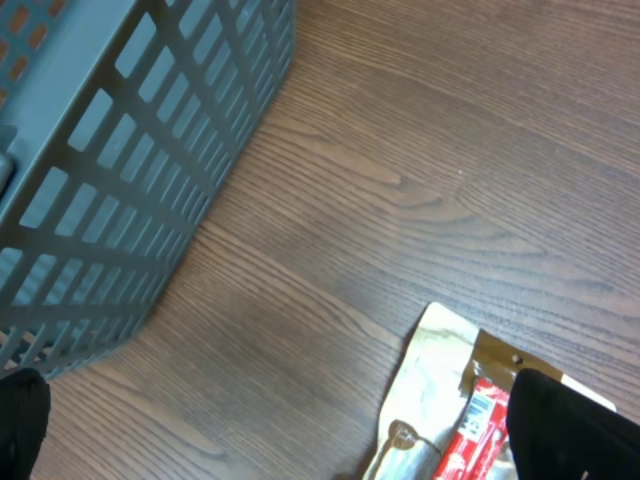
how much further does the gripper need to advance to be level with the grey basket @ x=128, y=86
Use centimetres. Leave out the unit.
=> 12.2
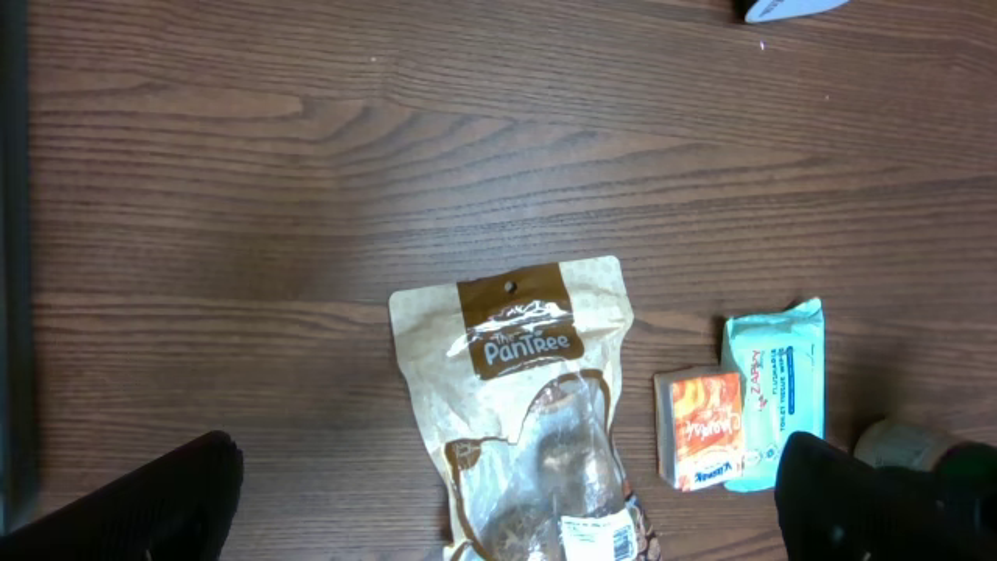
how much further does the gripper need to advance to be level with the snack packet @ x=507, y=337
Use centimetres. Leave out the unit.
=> 19.2
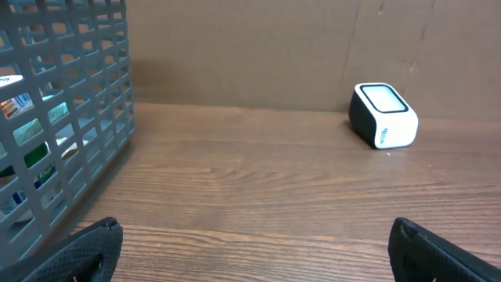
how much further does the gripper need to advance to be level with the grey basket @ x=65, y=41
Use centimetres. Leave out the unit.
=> 17.9
